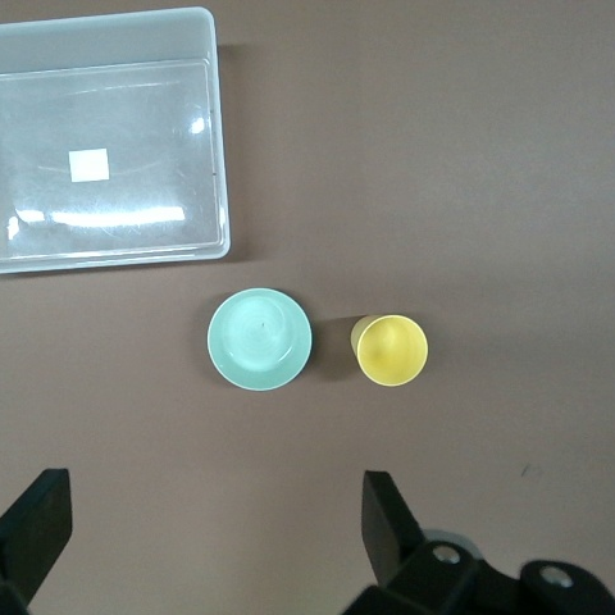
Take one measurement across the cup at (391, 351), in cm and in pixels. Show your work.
True span ~ 7.8 cm
Opposite edges: (354, 351), (427, 351)
Span in pixels = 427 - 354 = 73 px
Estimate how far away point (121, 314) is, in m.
0.608
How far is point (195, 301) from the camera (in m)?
0.607
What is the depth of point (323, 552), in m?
0.648
